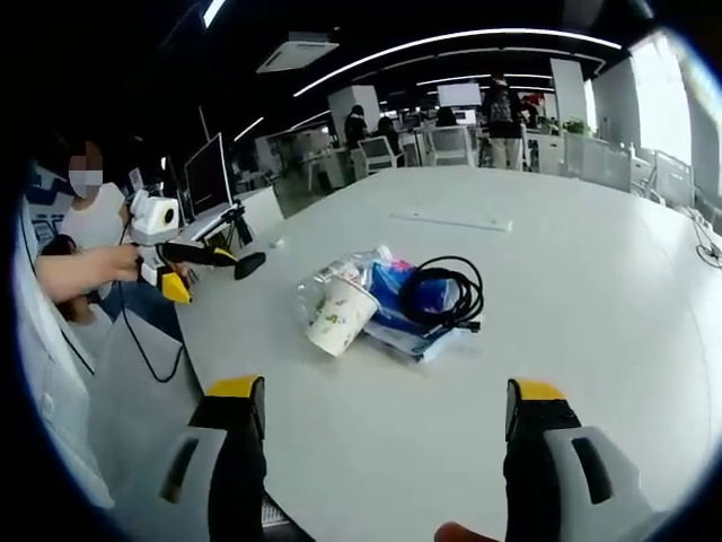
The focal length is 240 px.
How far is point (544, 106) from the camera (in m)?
3.235
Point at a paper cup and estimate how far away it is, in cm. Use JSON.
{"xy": [350, 307], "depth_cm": 26.0}
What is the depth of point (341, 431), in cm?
20.0
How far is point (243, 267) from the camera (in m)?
0.521
